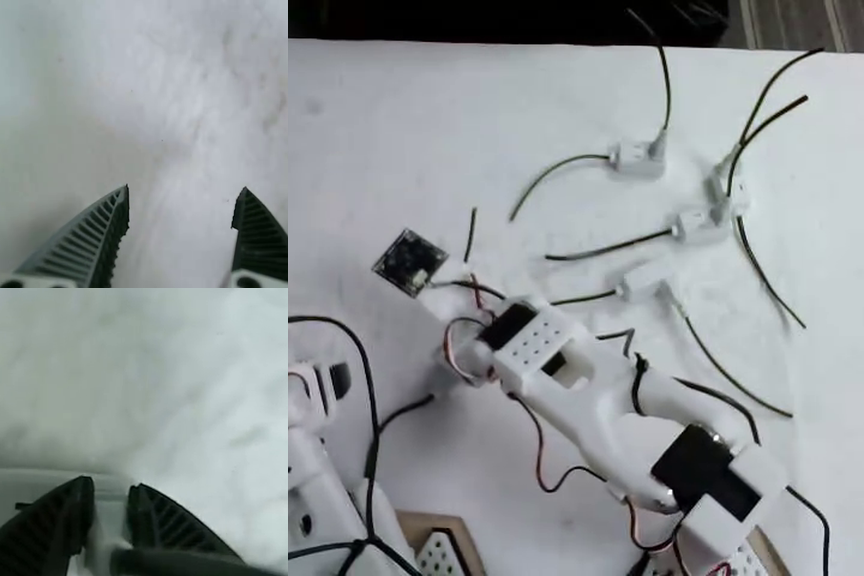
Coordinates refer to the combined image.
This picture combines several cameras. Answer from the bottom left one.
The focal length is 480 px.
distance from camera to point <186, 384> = 13.6 cm.
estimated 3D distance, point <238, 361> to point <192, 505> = 4.3 cm.
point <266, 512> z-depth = 14.0 cm.
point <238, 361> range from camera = 13.7 cm.
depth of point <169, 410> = 13.6 cm.
